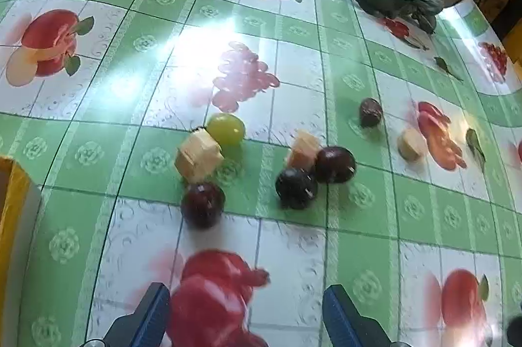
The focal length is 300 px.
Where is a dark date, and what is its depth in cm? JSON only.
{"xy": [370, 112], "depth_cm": 22.8}
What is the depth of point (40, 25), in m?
0.195
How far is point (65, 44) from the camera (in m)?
0.206
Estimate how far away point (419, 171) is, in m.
0.237
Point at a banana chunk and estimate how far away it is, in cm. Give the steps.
Pixel: (199, 156)
Edge pixels: (179, 174), (215, 141)
Span in pixels = sqrt((215 - 179)**2 + (174 - 141)**2) = 49 px
True span ~ 2.9 cm
Distance = focal length * true span / span in pixels = 300 * 2.9 / 49 = 17.8 cm
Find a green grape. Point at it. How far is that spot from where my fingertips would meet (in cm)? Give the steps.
Where the fingertips would meet: pixel (244, 296), depth ~ 13.1 cm
Green grape: pixel (226, 129), depth ~ 19.3 cm
Forward = object depth - fingertip depth = 19.3 - 13.1 = 6.2 cm
Right of the fingertips ~ -1.2 cm
Down from the fingertips ~ -9.3 cm
Total distance = sqrt(forward**2 + right**2 + down**2) = sqrt(6.2**2 + (-1.2)**2 + (-9.3)**2) = 11.2 cm
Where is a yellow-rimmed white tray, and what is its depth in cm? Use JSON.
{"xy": [0, 241], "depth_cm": 12.3}
